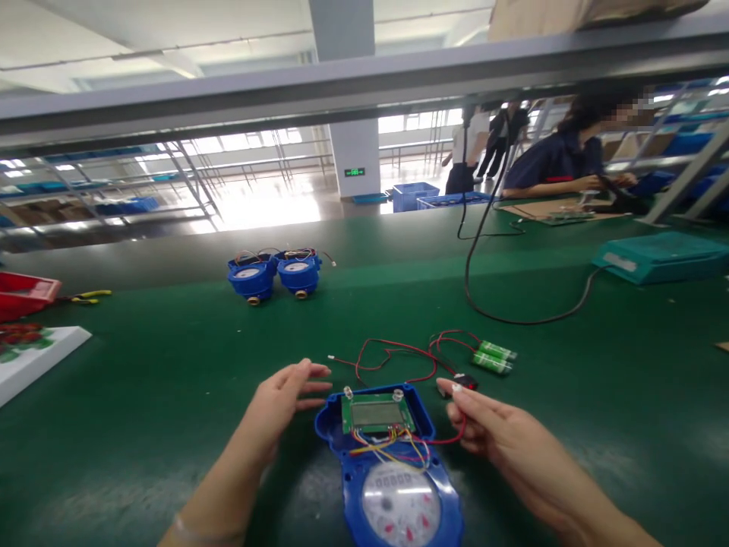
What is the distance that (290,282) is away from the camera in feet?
1.691

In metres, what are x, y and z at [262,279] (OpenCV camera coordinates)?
(-0.230, 0.017, 0.531)

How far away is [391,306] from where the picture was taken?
1.716 feet

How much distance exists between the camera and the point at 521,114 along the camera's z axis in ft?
13.648

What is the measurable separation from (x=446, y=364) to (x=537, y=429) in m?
0.162

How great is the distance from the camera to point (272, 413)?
22.9 centimetres

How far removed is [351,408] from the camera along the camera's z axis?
24.2 centimetres

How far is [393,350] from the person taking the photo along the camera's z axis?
41.2 centimetres

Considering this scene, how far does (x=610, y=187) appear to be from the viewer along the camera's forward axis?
0.920 metres

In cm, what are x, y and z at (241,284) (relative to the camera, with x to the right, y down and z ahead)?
(-27.1, 3.2, 51.0)

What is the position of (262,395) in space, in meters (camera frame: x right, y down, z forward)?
(-0.110, 0.174, 0.251)

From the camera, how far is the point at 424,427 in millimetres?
232

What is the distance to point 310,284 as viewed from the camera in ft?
1.770

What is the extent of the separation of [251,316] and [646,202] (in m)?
1.311
